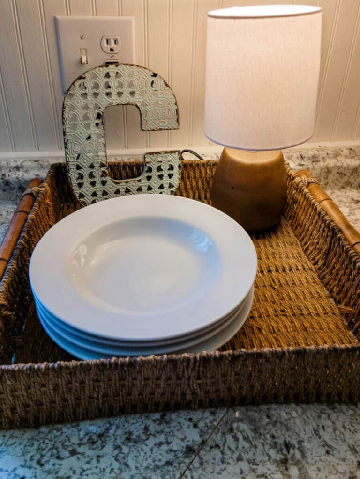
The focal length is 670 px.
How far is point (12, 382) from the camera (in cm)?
65.8
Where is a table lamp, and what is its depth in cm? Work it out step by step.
Pixel: (258, 102)
Edge pixels: (245, 228), (270, 6)
Size in the image = √((270 − 245)² + (228 − 6)²) = 223 px
True size ≈ 27.4 cm
Distance from the camera = focal length × true size / size in the image = 670 × 27.4 / 223 = 82.3 cm
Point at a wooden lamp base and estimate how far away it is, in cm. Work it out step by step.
Pixel: (251, 187)
Edge pixels: (238, 150), (264, 228)
Size in the image = √((264 − 238)² + (228 − 150)²) = 82 px
True size ≈ 11.0 cm
Distance from the camera = focal length × true size / size in the image = 670 × 11.0 / 82 = 89.9 cm
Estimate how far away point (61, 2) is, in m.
0.915
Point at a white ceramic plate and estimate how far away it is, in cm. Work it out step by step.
Pixel: (142, 267)
Edge pixels: (29, 273), (256, 261)
Size in the image = √((256 − 29)² + (273 − 261)²) = 227 px
True size ≈ 26.6 cm
Distance from the camera = focal length × true size / size in the image = 670 × 26.6 / 227 = 78.5 cm
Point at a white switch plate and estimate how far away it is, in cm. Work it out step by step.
Pixel: (93, 43)
Edge pixels: (59, 54), (134, 31)
Size in the image = √((134 − 59)² + (54 − 31)²) = 78 px
True size ≈ 10.9 cm
Distance from the camera = focal length × true size / size in the image = 670 × 10.9 / 78 = 93.6 cm
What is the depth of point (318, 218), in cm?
86.6
